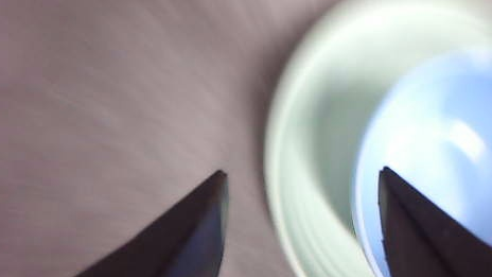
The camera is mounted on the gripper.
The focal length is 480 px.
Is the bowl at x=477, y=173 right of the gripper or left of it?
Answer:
right
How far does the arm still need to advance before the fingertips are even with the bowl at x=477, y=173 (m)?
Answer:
0.14
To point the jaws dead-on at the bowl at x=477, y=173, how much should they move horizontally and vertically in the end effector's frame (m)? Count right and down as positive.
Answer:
0.10, 0.09
